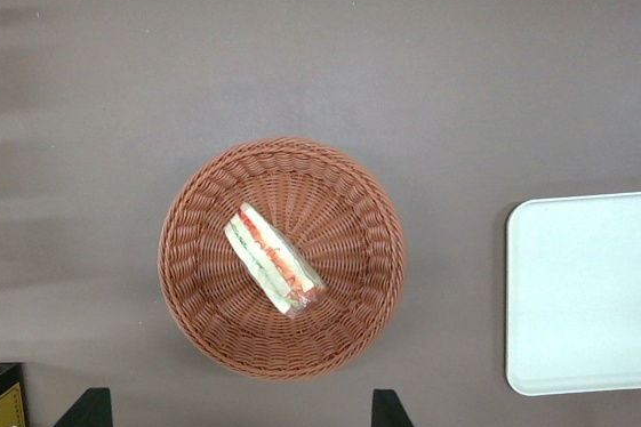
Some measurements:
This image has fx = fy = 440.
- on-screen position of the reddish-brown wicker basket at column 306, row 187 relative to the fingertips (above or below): above
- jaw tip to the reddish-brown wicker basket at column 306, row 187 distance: 16.3 inches
